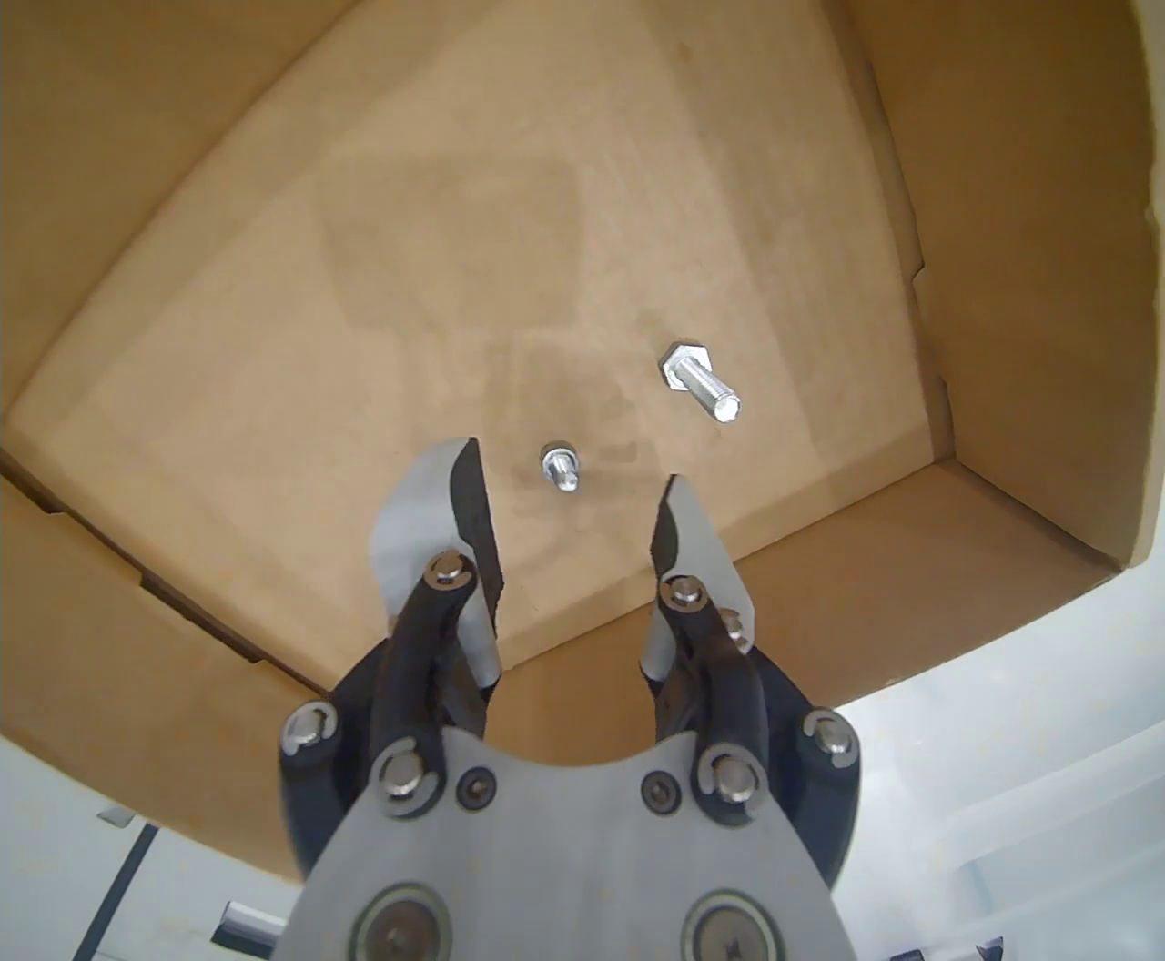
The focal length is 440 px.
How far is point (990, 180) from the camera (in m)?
0.08
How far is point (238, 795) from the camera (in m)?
0.17
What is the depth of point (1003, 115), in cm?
7.3
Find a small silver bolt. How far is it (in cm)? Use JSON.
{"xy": [560, 467], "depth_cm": 14.2}
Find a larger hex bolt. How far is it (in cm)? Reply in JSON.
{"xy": [698, 383], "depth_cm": 11.5}
